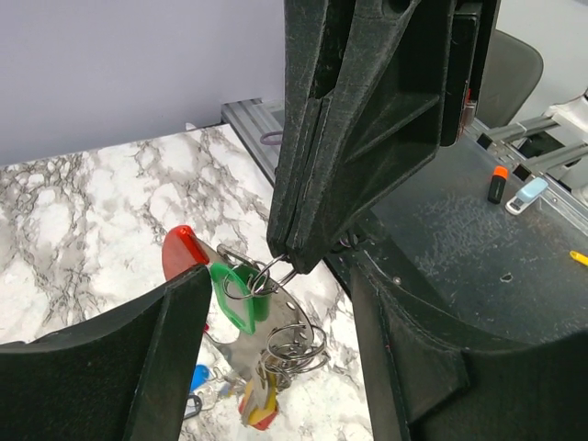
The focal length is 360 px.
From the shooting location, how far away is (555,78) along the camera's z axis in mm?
1659

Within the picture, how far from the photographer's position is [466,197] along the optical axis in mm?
697

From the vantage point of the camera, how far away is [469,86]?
137mm

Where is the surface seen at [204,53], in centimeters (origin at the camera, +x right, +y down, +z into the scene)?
(-16.6, -30.7, 64.1)

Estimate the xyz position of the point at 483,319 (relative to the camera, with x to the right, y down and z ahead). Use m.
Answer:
(0.275, 0.138, 0.528)

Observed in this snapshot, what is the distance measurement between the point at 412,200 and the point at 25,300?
0.604 m

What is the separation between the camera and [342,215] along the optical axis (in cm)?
12.4

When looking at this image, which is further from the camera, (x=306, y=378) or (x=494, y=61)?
(x=494, y=61)

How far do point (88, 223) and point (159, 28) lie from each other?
32.8 cm

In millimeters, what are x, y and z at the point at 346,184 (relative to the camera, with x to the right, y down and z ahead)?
(16, -14, 120)

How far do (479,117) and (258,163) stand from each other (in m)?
1.096

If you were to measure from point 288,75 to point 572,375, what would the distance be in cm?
10.5

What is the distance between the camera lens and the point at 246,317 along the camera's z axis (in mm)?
146

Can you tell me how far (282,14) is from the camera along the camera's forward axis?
66.0 centimetres

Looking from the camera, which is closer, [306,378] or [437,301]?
[306,378]

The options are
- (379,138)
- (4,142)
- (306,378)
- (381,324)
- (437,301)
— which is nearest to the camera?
(381,324)

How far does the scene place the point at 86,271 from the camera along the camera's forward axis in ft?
1.541

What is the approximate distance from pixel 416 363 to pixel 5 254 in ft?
1.857

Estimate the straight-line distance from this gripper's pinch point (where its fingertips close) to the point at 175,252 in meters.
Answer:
0.055

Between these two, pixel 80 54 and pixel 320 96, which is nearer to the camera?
pixel 320 96

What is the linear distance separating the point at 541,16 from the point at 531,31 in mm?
65

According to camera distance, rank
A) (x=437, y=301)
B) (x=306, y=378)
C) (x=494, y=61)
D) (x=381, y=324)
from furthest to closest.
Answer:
(x=494, y=61) > (x=437, y=301) > (x=306, y=378) > (x=381, y=324)

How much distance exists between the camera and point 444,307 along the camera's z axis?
52.9 centimetres

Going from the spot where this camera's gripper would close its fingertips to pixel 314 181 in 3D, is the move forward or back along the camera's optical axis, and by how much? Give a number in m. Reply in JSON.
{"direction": "back", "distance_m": 0.042}

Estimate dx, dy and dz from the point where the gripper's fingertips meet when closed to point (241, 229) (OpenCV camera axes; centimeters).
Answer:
(-8.0, -1.3, 40.9)

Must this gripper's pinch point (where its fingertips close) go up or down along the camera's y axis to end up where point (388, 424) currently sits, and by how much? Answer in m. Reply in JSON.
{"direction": "down", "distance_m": 0.031}

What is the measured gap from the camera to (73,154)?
0.595 m
